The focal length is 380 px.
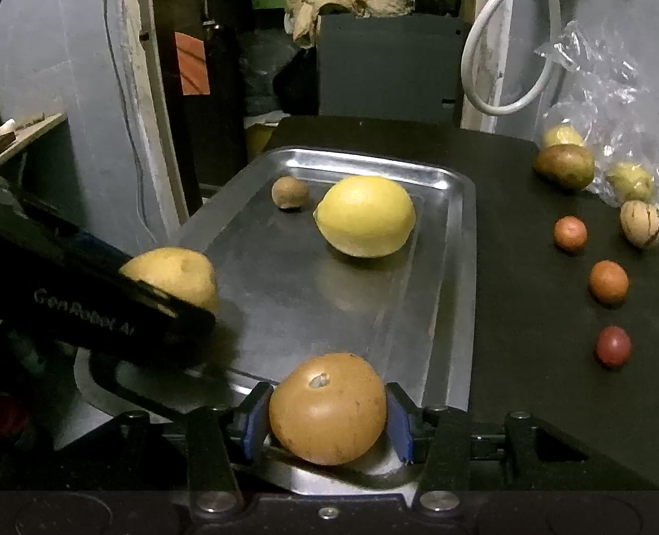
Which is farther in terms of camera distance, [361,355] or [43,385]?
[43,385]

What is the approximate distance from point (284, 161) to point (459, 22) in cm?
92.5

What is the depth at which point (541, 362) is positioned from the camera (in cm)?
19.4

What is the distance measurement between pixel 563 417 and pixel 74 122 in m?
1.055

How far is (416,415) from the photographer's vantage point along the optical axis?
105mm

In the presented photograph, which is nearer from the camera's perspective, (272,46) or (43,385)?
(43,385)

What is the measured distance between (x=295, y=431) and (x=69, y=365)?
1.300m

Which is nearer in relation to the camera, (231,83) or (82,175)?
(82,175)

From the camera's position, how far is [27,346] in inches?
36.33

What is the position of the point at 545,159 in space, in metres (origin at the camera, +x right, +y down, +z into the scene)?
(0.235, -0.123, 0.358)

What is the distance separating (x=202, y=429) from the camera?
3.23 inches

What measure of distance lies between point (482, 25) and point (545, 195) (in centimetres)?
34.1

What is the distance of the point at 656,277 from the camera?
0.839ft

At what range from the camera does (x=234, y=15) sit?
4.419 feet

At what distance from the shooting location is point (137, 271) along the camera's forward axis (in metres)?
0.166

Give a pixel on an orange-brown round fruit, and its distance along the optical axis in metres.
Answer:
(327, 408), 0.115 metres

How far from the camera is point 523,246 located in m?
0.280

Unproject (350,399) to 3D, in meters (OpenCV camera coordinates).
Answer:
(0.007, 0.042, 0.118)
